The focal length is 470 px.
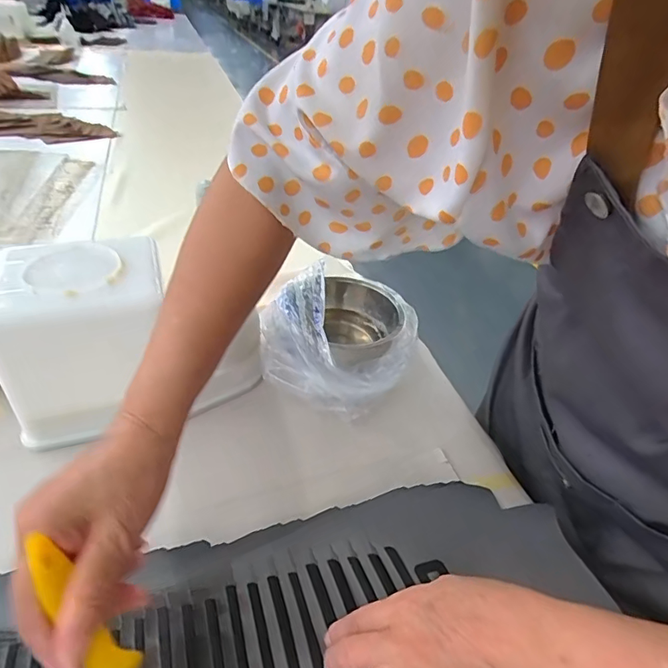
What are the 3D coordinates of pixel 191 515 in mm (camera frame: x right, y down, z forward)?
(-127, 163, 417)

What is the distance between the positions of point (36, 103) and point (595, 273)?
5.446 ft

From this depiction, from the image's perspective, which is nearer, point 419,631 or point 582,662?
point 582,662

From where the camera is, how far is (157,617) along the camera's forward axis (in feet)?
1.145

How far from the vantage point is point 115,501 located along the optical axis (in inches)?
10.36

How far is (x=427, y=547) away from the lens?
410mm

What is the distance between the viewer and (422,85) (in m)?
0.244

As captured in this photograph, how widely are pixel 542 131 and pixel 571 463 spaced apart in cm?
29.7

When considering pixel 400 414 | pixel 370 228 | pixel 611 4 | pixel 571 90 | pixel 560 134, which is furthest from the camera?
pixel 400 414

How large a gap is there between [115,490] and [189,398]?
0.069 meters

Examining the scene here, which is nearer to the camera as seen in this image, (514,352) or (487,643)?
(487,643)

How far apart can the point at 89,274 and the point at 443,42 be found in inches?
13.90

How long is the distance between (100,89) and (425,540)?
5.928 ft

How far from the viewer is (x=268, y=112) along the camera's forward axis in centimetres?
31.9

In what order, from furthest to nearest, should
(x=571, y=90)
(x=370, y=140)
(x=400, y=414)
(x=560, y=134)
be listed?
(x=400, y=414)
(x=370, y=140)
(x=560, y=134)
(x=571, y=90)

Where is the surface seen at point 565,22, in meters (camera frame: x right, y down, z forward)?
(0.097, -0.130, 0.195)

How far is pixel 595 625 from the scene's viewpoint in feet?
0.849

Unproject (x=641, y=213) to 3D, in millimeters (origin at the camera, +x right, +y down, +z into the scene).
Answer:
(141, -55, 214)

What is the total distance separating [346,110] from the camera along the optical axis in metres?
0.270

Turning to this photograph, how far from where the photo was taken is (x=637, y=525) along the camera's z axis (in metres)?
0.381

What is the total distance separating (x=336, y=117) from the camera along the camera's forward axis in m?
0.274

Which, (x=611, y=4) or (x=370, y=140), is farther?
(x=370, y=140)

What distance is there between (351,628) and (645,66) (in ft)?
1.155
